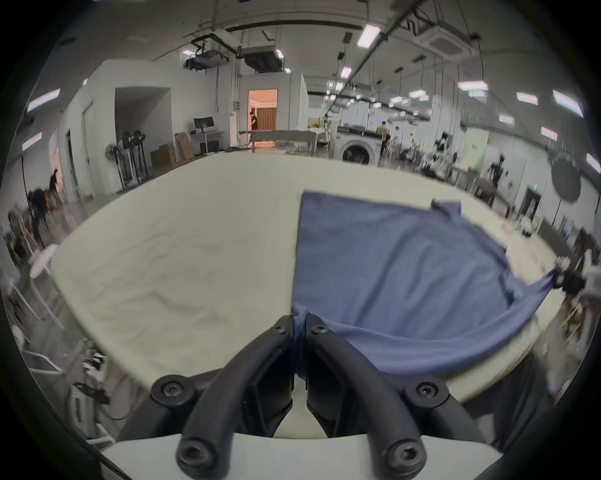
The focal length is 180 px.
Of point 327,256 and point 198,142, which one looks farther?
point 198,142

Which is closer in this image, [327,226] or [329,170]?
[327,226]

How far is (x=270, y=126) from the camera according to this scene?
588.6 cm

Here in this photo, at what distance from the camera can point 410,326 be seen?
173 millimetres

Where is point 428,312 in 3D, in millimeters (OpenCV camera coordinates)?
(174, 98, 187)

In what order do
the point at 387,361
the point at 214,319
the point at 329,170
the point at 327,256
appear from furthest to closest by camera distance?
the point at 329,170, the point at 327,256, the point at 214,319, the point at 387,361

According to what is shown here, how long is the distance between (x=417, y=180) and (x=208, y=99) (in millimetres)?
7043

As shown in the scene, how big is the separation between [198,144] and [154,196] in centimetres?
597.8

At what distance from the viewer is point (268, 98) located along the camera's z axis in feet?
17.218

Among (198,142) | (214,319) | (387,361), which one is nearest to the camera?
(387,361)

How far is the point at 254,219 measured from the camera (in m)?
0.341

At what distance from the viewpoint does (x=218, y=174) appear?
1.988ft

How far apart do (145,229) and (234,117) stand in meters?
7.134

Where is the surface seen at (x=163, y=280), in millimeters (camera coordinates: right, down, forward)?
(-189, 56, 192)

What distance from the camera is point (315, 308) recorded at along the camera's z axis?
194 mm

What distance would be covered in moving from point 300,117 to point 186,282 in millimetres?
7403

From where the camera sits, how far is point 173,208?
14.10 inches

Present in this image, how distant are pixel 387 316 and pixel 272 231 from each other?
0.750 feet

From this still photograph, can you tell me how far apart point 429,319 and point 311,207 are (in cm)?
31.7

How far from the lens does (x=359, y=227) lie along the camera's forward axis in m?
0.346

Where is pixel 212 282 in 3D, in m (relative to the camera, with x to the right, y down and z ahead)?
(-0.114, 0.055, 0.206)

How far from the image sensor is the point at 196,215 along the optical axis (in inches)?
13.36

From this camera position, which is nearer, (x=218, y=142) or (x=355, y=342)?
(x=355, y=342)
